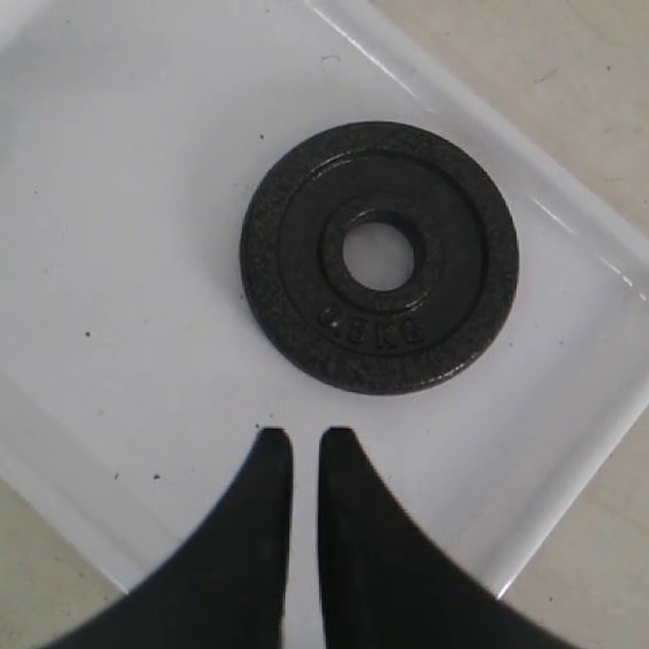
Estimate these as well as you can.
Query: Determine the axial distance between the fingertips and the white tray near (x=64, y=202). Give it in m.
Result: Approximately 0.123 m.
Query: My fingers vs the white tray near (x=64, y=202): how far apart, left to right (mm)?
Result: Left by 84 mm.
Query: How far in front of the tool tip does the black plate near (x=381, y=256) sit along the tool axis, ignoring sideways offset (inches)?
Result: Approximately 4.6 in.
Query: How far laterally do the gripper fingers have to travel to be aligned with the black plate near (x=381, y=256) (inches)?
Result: Right by 1.0 in.
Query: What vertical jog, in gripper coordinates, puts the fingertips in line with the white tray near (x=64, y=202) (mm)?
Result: Up by 22 mm.
